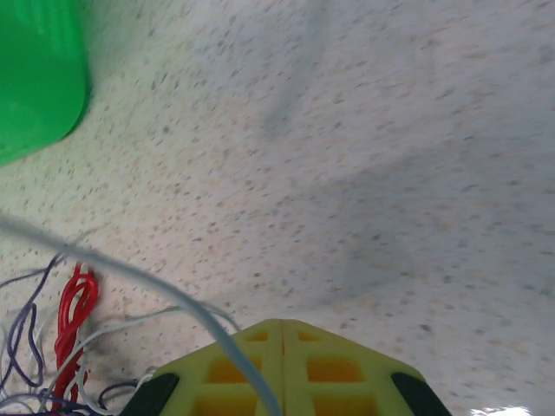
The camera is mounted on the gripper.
[request] Which vertical way does the arm shift, in its camera's picture, to aim straight at the green basket at column 43, row 61? Reply in plain English.
[reply] In the camera picture, the vertical way to aim at the green basket at column 43, row 61 is up.
[request] If you want to line up with the green basket at column 43, row 61, is it a left or a right move? Reply in plain English.
[reply] To center on the green basket at column 43, row 61, the arm must translate left.
[request] Approach-axis distance from fingertips to the green basket at column 43, row 61, please. Reply in plain English.
[reply] The green basket at column 43, row 61 lies ahead of the gripper tips, along the gripper axis, by 12.4 centimeters.
